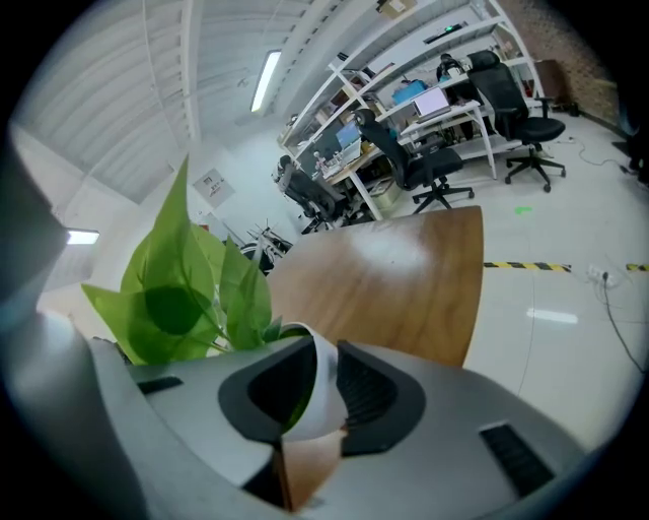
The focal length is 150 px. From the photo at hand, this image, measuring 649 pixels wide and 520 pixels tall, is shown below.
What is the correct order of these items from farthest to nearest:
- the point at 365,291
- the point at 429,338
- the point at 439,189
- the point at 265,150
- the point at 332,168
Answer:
1. the point at 265,150
2. the point at 332,168
3. the point at 439,189
4. the point at 365,291
5. the point at 429,338

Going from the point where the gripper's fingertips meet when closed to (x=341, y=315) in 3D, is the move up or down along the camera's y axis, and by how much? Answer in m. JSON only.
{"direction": "down", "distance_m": 0.034}

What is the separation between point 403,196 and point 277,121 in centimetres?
333.0

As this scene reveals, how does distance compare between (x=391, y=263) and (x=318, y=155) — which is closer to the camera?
(x=391, y=263)

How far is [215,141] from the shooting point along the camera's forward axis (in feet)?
6.774

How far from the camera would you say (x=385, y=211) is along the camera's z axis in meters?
1.888

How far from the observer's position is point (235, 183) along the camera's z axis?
234.4 cm

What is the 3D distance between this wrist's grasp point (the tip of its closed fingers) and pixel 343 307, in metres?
0.135

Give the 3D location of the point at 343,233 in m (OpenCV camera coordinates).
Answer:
(0.054, -0.071, 0.428)

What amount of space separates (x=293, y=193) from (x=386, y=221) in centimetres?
259.3

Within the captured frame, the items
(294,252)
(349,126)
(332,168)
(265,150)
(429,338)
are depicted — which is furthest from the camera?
(265,150)

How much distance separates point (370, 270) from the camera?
253mm

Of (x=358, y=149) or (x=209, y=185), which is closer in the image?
(x=358, y=149)

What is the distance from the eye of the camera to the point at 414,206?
1577mm

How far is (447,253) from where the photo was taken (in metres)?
0.174

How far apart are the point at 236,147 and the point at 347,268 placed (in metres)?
3.434

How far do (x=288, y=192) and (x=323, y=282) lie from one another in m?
2.673

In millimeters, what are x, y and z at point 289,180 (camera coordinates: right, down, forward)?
(-367, -831, 1511)

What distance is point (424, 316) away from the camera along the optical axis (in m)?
0.145

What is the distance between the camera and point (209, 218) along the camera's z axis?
6.118 feet

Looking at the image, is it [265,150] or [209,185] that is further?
[265,150]

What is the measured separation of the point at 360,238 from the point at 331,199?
1.422 meters

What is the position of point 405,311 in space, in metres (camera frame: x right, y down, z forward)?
(0.096, 0.063, 0.165)

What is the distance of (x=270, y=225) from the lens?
2.757 m

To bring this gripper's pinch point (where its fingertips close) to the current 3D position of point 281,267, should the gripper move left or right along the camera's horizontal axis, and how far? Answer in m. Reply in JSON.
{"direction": "left", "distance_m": 0.151}

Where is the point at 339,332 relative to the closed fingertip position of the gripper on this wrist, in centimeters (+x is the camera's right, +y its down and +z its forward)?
(2.8, 5.2, 9.7)

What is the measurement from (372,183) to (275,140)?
2338mm
